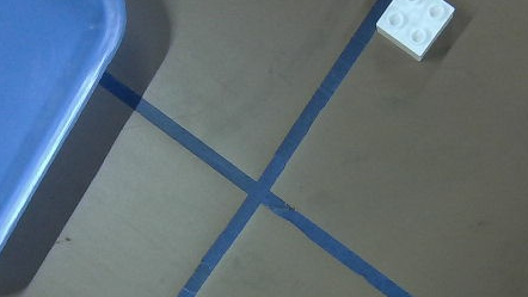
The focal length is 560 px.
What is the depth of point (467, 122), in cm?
33.3
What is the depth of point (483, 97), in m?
0.330
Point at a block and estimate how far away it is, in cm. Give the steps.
Pixel: (416, 17)
Edges: (391, 2), (437, 35)
Span in the image = √((437 - 391)² + (35 - 2)²) = 57 px
Real span ≈ 3.2 cm
Depth = focal length · real span / span in the image = 560 · 3.2 / 57 = 31.4 cm
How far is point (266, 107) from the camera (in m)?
0.355
